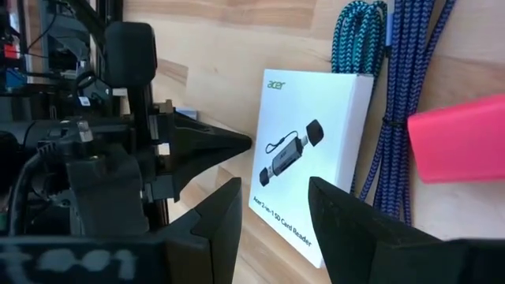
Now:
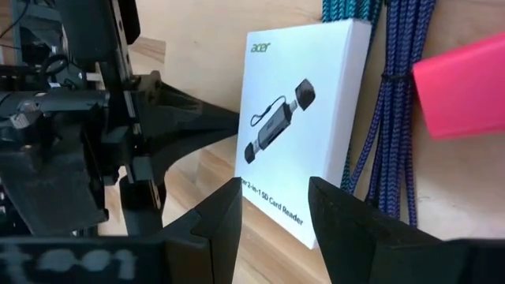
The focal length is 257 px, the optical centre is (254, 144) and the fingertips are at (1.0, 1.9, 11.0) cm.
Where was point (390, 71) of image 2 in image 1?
[390, 117]
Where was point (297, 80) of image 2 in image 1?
[308, 119]
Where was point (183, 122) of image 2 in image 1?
[198, 142]
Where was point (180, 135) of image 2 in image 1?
[195, 154]
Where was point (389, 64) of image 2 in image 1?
[389, 111]
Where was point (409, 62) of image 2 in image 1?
[406, 111]
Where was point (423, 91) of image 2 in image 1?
[415, 141]
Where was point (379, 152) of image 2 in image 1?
[380, 185]
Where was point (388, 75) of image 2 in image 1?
[388, 120]
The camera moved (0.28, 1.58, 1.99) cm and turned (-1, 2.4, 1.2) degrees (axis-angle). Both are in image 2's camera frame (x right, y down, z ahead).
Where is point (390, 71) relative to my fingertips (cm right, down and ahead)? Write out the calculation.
Match in image 1: (390, 117)
Lens distortion: small
Without the rotation = (390, 117) rotated by (1, -2.4, -1.2) degrees = (376, 110)
Disparity in y = 110 - 71 = 39 px
Pixels from centre = 110 - 144 = -34 px
Depth = (focal length * move down - pixels from centre * move ahead) / disparity = (257 * 1.58 - (-34) * 1.99) / 39 = (406.06 - (-67.66)) / 39 = 473.72 / 39 = 12.1 cm
Right of the camera = (x - centre x) * depth / focal length = (390 - 254) * 12.1 / 257 = 6.4 cm
Down from the camera = (y - centre y) * depth / focal length = (71 - 144) * 12.1 / 257 = -3.4 cm
From the fingertips = (right, down, depth) - fingertips = (6.4, -3.4, 12.1) - (1.0, 1.9, 11.0) = (5.4, -5.3, 1.1) cm
If I closed now, would that point be between the fingertips? no
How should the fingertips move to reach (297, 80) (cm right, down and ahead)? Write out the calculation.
Match in image 1: (308, 119)
Lens distortion: small
Without the rotation = (308, 119) rotated by (1, -2.4, -1.2) degrees = (296, 114)
Disparity in y = 114 - 80 = 34 px
Pixels from centre = 114 - 144 = -30 px
Depth = (focal length * move down - pixels from centre * move ahead) / disparity = (257 * 1.58 - (-30) * 1.99) / 34 = (406.06 - (-59.7)) / 34 = 465.76 / 34 = 13.7 cm
Right of the camera = (x - centre x) * depth / focal length = (297 - 254) * 13.7 / 257 = 2.3 cm
Down from the camera = (y - centre y) * depth / focal length = (80 - 144) * 13.7 / 257 = -3.4 cm
From the fingertips = (right, down, depth) - fingertips = (2.3, -3.4, 13.7) - (1.0, 1.9, 11.0) = (1.3, -5.3, 2.7) cm
If I closed now, would that point be between the fingertips? no
